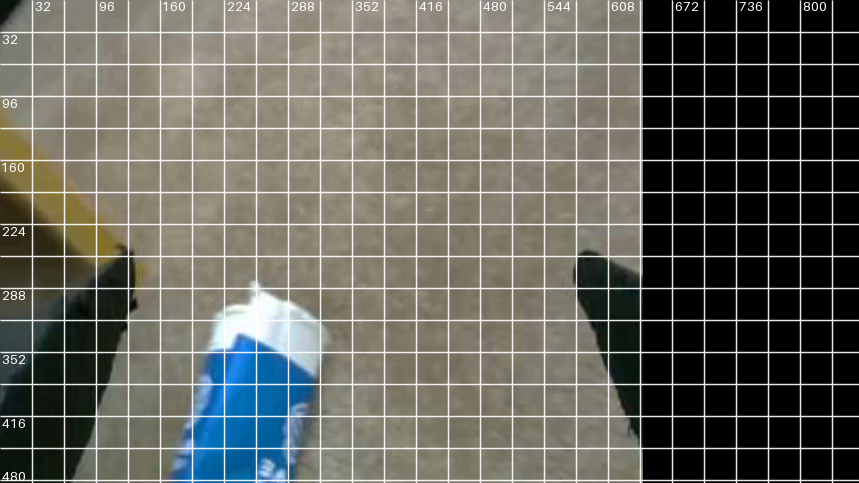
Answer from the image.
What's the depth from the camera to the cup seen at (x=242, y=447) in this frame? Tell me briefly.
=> Approximately 285 millimetres.
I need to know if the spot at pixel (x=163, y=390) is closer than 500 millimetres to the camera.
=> yep
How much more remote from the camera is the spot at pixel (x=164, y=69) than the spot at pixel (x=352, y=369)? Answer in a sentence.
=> I'd say 270 millimetres.
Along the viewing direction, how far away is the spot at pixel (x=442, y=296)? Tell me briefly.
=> About 323 millimetres from the camera.
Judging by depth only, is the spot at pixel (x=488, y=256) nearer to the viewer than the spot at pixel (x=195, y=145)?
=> yep
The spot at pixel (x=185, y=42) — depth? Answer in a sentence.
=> I'd say 607 millimetres.
